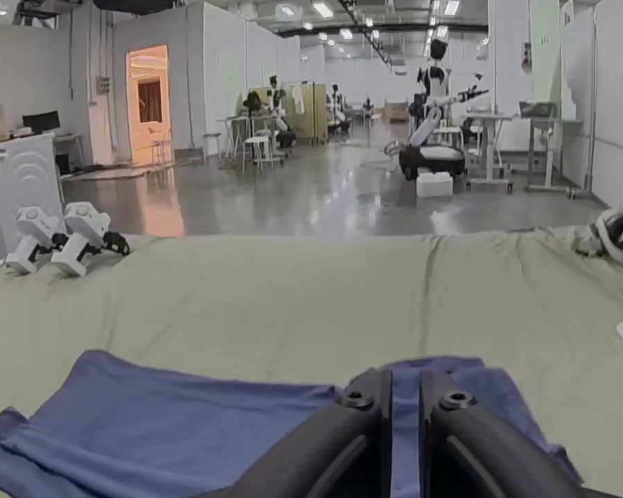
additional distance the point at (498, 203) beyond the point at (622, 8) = 128.8 cm.
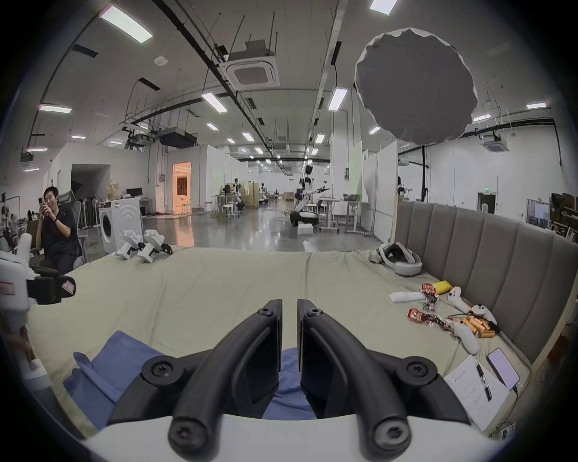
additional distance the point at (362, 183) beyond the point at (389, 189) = 104.1 cm.
